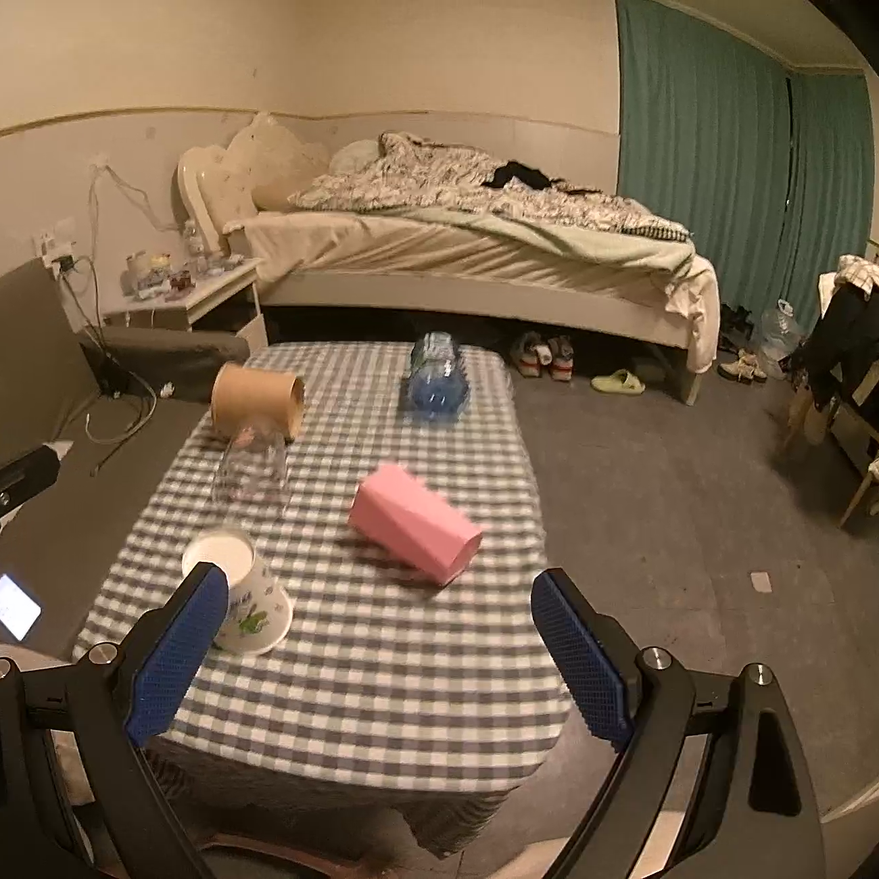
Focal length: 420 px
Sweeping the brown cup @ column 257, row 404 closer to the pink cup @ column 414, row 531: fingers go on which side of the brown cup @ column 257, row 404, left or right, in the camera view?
Left
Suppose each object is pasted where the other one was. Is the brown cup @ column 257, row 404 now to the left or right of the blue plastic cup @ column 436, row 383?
Right
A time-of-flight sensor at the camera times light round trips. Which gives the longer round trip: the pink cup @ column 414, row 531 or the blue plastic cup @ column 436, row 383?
The blue plastic cup
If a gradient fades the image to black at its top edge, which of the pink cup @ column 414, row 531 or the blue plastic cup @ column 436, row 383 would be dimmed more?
The blue plastic cup
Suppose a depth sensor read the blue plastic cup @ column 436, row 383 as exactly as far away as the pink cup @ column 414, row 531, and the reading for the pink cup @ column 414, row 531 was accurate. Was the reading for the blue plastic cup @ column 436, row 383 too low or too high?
Too low
